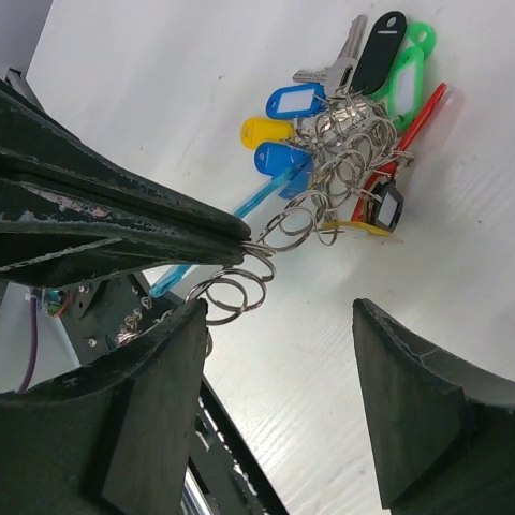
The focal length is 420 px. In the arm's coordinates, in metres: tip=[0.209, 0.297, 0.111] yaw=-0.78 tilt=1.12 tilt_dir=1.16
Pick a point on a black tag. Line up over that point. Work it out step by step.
Black tag: pixel (386, 37)
Spot straight below the gripper: (390, 304)
Error right in the image ≈ 0.008 m
Error up in the image ≈ 0.147 m
Image right, in the arm's axes = (cos(yaw), sin(yaw)) = (cos(-0.78), sin(-0.78)) = (0.711, -0.703)
Image up, in the arm's axes = (-sin(yaw), cos(yaw)) = (0.703, 0.711)
Move = error right * image right + error up * image up = 0.008 * (0.711, -0.703) + 0.147 * (0.703, 0.711) = (0.109, 0.099) m
New position = tip + move = (0.209, 0.297) + (0.109, 0.099) = (0.318, 0.396) m
Length of the move = sqrt(0.109^2 + 0.099^2) = 0.147 m
Lined up already (within 0.02 m)? 0.147 >= 0.02, so no
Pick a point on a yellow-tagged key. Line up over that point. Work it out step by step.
Yellow-tagged key: pixel (258, 131)
Spot straight below the gripper: (390, 304)
Error right in the image ≈ -0.078 m
Error up in the image ≈ 0.111 m
Image right, in the arm's axes = (cos(yaw), sin(yaw)) = (cos(-0.78), sin(-0.78)) = (0.711, -0.703)
Image up, in the arm's axes = (-sin(yaw), cos(yaw)) = (0.703, 0.711)
Move = error right * image right + error up * image up = -0.078 * (0.711, -0.703) + 0.111 * (0.703, 0.711) = (0.023, 0.134) m
New position = tip + move = (0.209, 0.297) + (0.023, 0.134) = (0.232, 0.431) m
Length of the move = sqrt(0.023^2 + 0.134^2) = 0.136 m
Lined up already (within 0.02 m)? 0.136 >= 0.02, so no
